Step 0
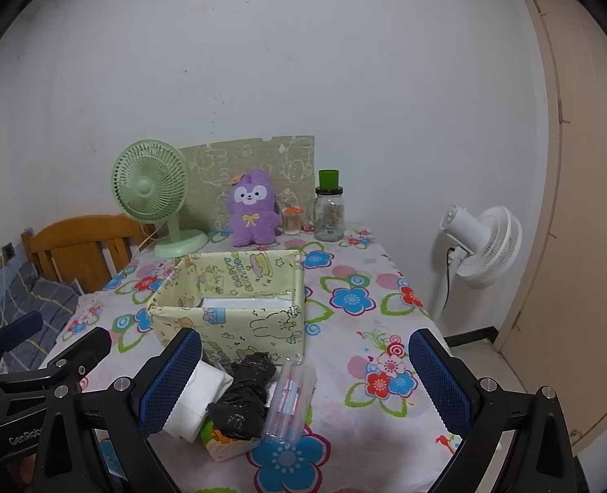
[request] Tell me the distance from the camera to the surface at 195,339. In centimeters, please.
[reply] 10.1 cm.
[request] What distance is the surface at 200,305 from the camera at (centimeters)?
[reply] 40.6 cm.
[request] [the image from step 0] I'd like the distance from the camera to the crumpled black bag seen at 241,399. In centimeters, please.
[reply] 19.8 cm.
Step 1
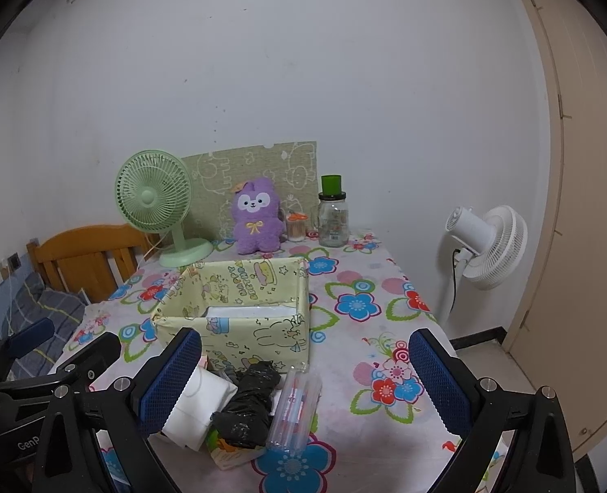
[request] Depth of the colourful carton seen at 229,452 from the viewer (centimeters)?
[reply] 17.1 cm.
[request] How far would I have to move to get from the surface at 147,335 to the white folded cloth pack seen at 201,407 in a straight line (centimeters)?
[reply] 25.1 cm.
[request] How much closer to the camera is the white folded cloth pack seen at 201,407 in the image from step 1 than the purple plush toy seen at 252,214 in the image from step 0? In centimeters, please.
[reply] 45.3 cm.
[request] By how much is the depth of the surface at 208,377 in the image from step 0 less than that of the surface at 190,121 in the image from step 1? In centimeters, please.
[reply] 43.2 cm.
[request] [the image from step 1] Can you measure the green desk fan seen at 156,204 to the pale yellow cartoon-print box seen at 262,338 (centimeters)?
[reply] 44.5 cm.
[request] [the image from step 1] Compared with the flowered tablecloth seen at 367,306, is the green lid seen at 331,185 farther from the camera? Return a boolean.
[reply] True
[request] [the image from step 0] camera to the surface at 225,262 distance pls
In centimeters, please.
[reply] 39.5 cm.
